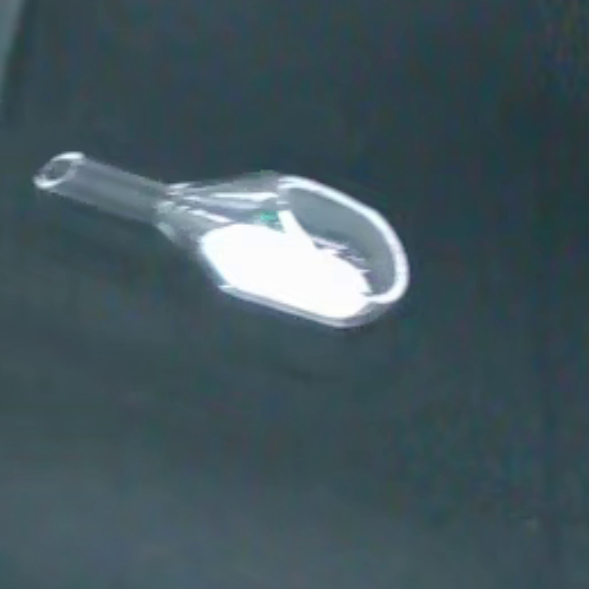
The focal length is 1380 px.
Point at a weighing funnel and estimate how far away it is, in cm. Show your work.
Pixel: (279, 243)
Opposite edges: (43, 165), (408, 282)
Size in the image = √((408 − 43)² + (282 − 165)²) = 383 px
Real size ≈ 11.1 cm
Depth = focal length × real size / size in the image = 1380 × 11.1 / 383 = 40.0 cm
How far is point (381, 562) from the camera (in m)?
0.360
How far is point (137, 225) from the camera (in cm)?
39.7
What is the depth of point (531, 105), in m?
0.466
